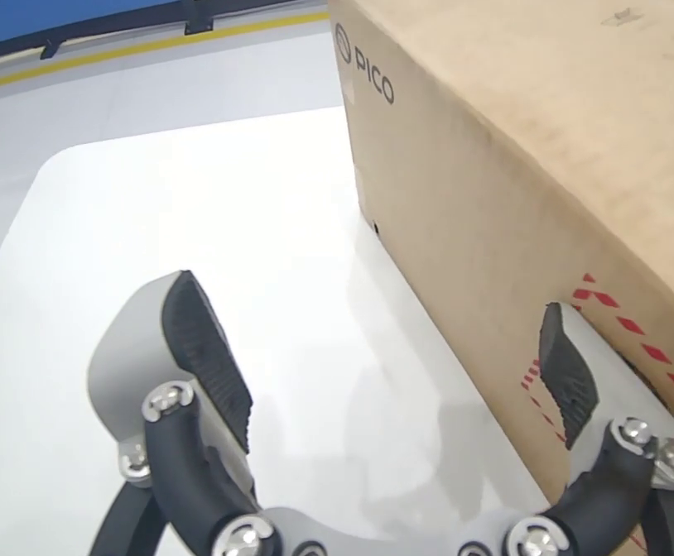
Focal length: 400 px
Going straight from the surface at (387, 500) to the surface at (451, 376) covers 7.8 cm.
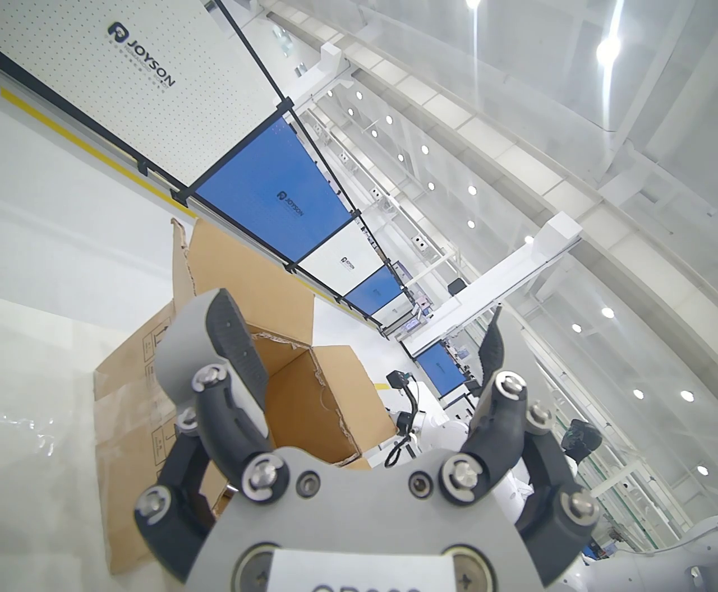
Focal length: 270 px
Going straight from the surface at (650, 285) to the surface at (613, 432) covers 562.6 cm.
